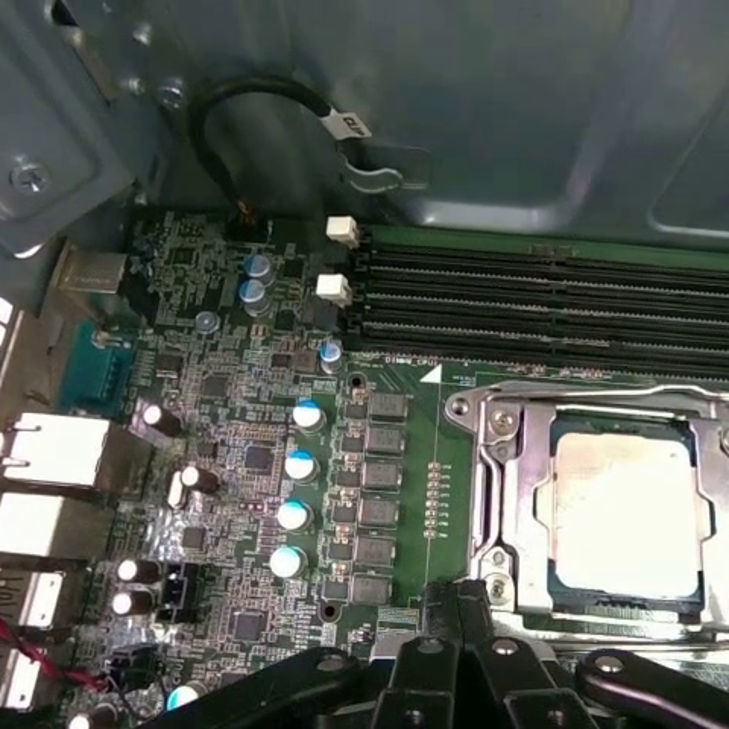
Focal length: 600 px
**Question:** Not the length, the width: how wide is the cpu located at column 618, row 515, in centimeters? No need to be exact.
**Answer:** 5 cm, roughly.

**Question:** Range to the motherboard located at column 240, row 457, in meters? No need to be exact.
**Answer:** Approximately 0.18 m.

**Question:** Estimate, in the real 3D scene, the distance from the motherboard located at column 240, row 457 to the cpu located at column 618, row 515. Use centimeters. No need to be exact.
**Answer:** Around 11 cm, point to point.

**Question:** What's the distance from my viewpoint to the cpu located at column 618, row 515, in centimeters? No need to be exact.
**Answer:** Somewhere near 17 cm.

